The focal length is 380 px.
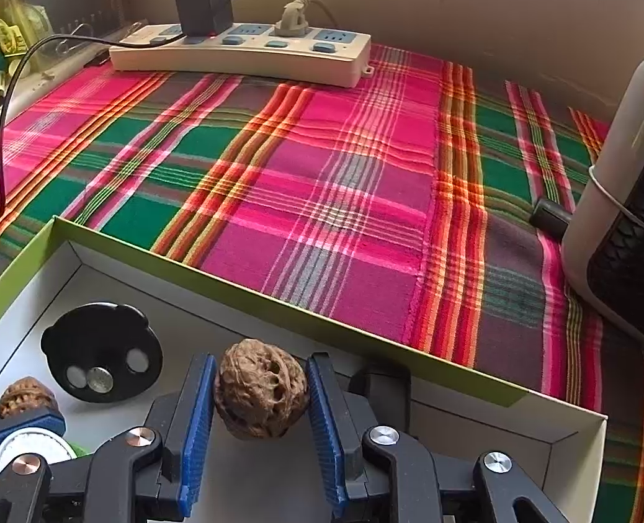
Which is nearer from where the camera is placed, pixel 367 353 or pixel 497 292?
pixel 367 353

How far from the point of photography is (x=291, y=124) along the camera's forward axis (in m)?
0.250

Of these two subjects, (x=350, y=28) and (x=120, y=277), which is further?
(x=350, y=28)

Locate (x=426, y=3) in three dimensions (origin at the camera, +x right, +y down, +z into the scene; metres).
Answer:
(0.128, -0.280, 0.341)

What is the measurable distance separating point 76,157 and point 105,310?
175mm

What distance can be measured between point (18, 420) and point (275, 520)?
95 millimetres

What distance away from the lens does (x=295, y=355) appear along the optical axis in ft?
0.470

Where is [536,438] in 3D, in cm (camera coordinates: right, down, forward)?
(9.1, 7.0, 12.7)

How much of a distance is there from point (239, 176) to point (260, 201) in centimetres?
2.5

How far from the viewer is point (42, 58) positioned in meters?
0.346

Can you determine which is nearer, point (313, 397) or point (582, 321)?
point (313, 397)

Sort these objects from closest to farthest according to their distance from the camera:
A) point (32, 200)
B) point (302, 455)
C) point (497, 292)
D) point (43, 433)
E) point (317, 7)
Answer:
point (43, 433)
point (302, 455)
point (497, 292)
point (32, 200)
point (317, 7)

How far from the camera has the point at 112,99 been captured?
0.282 m

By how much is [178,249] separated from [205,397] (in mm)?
101

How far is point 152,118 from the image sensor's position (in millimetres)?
258

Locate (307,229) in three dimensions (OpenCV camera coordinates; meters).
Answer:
(-0.007, -0.016, 0.190)

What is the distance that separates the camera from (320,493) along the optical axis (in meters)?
0.116

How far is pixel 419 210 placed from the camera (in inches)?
8.05

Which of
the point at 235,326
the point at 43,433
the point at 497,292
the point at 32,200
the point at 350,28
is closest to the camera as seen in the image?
the point at 43,433

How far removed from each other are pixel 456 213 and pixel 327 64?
16.1 cm

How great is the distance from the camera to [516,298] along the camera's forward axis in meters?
0.172

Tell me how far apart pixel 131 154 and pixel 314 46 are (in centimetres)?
16.8

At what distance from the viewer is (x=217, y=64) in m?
0.298
